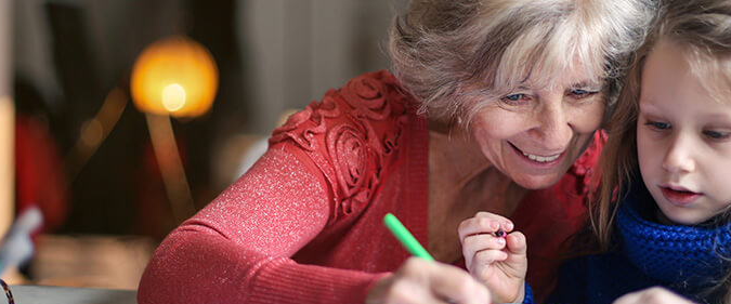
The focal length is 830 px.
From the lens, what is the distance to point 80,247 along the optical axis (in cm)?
450

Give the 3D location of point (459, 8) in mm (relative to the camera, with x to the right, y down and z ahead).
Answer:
(137, -209, 1201)

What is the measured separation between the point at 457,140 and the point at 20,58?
3.84 metres

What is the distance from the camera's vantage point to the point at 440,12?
48.8 inches

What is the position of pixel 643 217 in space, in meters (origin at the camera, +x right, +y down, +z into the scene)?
(0.38, 0.09, 1.13)

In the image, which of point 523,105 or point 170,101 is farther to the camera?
point 170,101

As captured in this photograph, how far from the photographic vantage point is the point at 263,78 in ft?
14.9

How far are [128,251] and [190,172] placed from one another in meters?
0.52

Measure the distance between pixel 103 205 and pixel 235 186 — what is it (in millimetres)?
3609

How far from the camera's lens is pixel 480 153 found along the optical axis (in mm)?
1389

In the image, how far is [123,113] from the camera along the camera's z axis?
14.9 feet

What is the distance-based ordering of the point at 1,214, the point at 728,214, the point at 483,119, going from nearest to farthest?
the point at 728,214, the point at 483,119, the point at 1,214

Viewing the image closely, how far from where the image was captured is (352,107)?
1.33 meters

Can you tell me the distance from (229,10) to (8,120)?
1.23 metres

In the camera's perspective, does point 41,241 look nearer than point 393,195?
No

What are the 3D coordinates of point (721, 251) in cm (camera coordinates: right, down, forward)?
(44, 12, 100)

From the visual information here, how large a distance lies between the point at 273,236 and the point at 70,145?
3732 millimetres

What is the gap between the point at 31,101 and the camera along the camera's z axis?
15.1 ft

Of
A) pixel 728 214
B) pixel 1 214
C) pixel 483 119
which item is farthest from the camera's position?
pixel 1 214

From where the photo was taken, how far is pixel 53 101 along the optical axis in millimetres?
4587

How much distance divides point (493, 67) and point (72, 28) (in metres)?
3.92

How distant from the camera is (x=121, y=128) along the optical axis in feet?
14.9

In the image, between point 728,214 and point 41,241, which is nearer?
point 728,214
